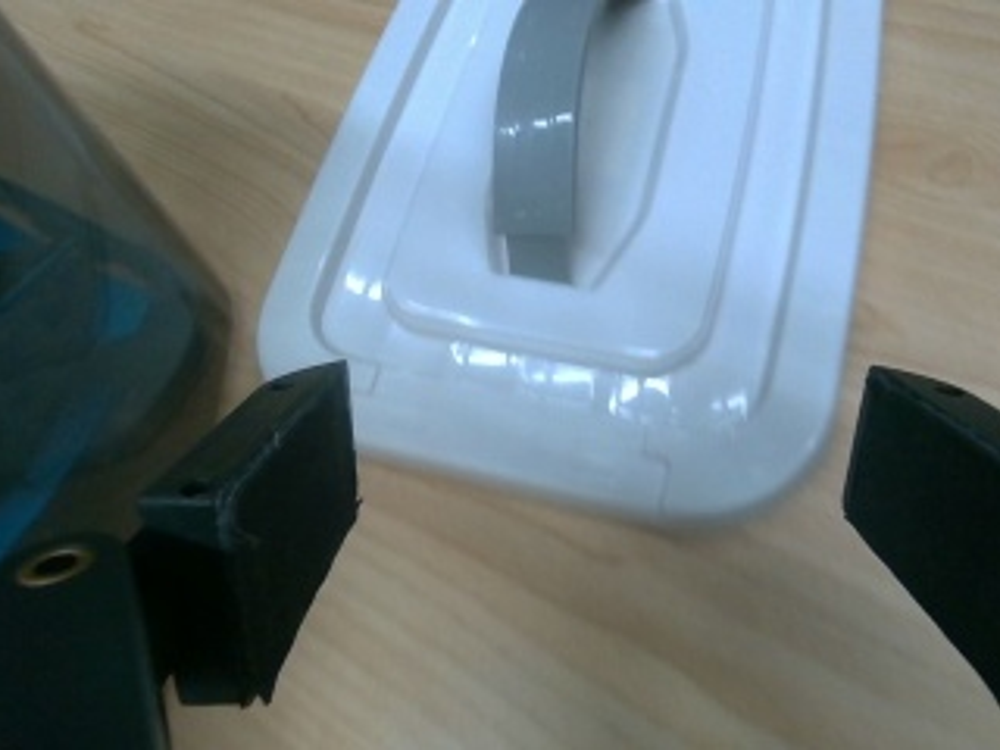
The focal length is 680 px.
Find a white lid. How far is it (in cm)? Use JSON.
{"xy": [623, 392], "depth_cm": 19.4}
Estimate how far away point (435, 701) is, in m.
0.169
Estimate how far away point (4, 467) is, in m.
0.152
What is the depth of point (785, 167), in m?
0.215
